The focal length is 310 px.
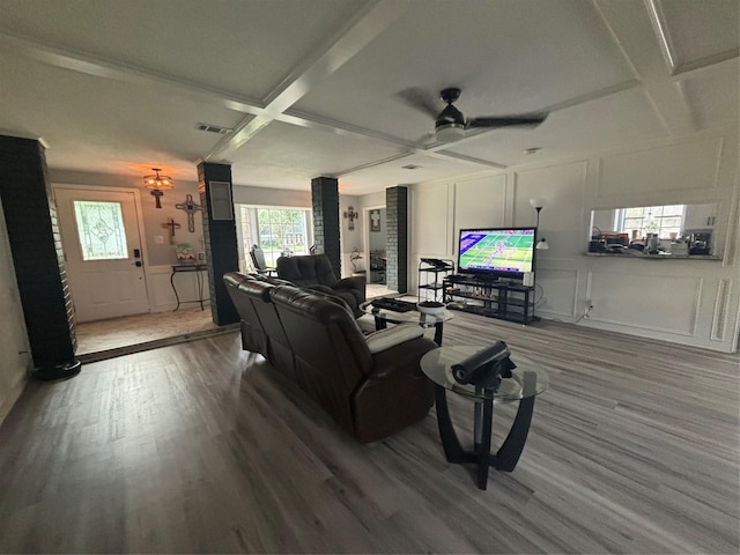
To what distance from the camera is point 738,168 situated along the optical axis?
307 centimetres

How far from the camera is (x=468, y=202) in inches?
212

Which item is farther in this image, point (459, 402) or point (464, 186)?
point (464, 186)

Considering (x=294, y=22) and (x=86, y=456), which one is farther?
(x=86, y=456)

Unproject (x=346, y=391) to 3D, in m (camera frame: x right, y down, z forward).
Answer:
(-0.14, 0.68, 1.82)

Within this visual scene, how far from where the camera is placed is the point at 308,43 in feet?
5.53

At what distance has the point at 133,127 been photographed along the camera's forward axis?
282cm

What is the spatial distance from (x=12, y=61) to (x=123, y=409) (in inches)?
92.3

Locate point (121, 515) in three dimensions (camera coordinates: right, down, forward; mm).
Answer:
(-1183, 1133, 1458)

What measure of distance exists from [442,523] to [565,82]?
2.79 m

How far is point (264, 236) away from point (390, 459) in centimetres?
580

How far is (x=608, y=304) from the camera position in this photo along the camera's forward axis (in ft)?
13.1

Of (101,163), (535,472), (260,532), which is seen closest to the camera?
(260,532)

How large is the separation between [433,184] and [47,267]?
5.57 m

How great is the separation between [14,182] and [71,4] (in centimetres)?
259

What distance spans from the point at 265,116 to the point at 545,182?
3897mm

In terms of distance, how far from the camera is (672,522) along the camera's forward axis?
4.53ft

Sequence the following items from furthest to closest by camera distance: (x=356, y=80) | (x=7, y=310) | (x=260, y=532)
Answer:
(x=7, y=310) → (x=356, y=80) → (x=260, y=532)

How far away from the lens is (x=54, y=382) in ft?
9.25

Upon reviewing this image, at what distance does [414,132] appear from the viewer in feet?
10.4

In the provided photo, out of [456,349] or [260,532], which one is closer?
[260,532]

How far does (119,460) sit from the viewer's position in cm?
182

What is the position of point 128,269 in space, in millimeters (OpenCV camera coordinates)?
(-3975, -124, 5039)
